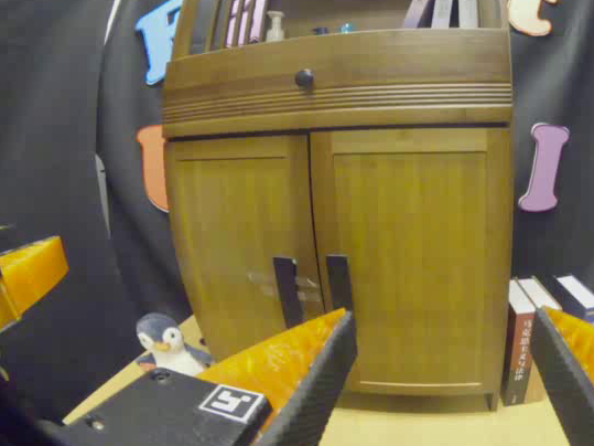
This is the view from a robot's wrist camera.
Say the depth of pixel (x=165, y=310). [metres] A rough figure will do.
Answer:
1.10
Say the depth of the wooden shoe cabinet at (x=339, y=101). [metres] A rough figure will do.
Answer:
0.43
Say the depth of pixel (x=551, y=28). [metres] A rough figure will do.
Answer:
0.70
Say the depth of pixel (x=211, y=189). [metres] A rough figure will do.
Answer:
0.55
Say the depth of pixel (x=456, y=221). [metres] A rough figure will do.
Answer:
0.42
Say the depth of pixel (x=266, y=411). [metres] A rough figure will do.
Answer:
0.09
